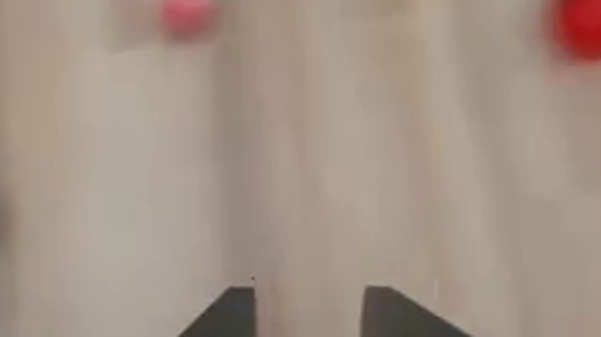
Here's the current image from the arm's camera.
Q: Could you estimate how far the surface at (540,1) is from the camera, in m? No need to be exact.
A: approx. 0.41 m
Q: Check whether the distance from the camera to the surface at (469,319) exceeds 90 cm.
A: no
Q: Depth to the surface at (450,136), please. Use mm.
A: approx. 400 mm
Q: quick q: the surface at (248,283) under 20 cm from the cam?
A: no
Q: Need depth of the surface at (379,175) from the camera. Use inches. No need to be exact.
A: approx. 16 in
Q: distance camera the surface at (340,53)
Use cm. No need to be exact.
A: approx. 41 cm
